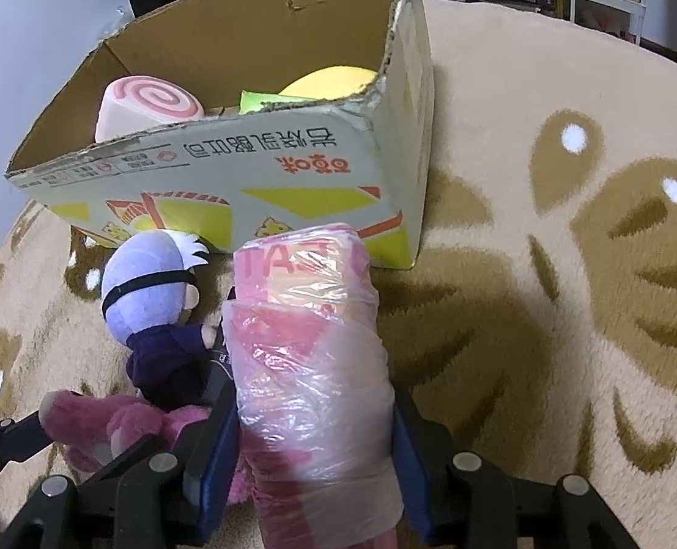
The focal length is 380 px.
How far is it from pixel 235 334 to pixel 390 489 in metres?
0.069

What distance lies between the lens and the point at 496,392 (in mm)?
151

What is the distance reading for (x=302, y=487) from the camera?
3.86 inches

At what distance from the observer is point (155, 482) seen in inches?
2.57

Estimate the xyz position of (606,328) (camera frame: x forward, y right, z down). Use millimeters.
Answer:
(146, 128, 24)

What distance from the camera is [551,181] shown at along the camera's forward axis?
0.618 ft

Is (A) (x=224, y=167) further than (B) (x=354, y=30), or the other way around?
(B) (x=354, y=30)

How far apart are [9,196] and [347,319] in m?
1.305

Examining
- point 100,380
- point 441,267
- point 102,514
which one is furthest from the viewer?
point 100,380

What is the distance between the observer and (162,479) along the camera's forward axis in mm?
67

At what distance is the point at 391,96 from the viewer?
0.108 metres

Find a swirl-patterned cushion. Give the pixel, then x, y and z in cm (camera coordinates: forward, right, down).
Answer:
[148,103], at (21.8, -12.8, -12.0)

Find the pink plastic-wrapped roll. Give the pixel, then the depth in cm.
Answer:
(317,396), 10.0 cm

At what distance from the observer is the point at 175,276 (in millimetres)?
183

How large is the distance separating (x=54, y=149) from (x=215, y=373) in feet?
0.670

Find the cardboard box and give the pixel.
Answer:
(255, 176)

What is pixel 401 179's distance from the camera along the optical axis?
13.9 centimetres

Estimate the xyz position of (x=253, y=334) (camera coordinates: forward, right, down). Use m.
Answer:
(0.111, -0.025, 0.018)

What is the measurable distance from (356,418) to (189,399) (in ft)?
0.358

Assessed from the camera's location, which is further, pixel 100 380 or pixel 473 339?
pixel 100 380
